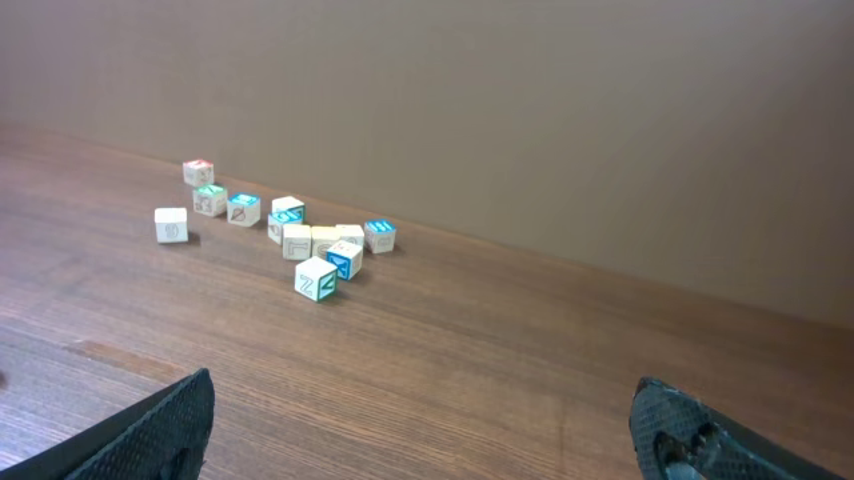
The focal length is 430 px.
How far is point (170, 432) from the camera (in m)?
0.079
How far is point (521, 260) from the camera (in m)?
0.598
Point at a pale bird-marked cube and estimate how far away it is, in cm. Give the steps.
Location: (315, 278)
Edges: (316, 258), (316, 300)
Size in the image = 300 - 258 = 42 px
True size ≈ 4.3 cm
Distance from the camera = focal length × true size / size in the image = 430 × 4.3 / 42 = 44.0 cm
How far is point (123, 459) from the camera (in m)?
0.067
